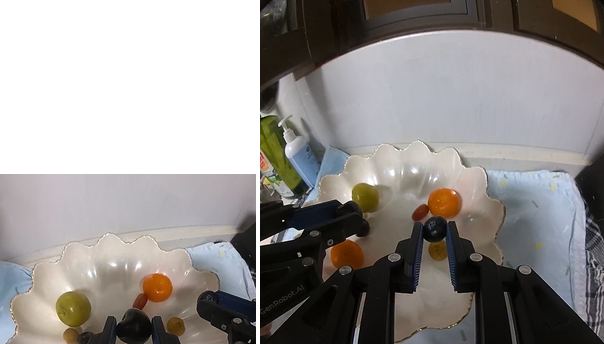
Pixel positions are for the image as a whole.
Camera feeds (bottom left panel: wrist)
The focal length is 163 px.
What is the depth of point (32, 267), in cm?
23.5
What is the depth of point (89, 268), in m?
0.249
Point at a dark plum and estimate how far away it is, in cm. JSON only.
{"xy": [133, 326], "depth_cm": 11.3}
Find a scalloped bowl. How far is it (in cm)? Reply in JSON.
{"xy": [109, 256], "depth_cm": 25.7}
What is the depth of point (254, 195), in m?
0.306
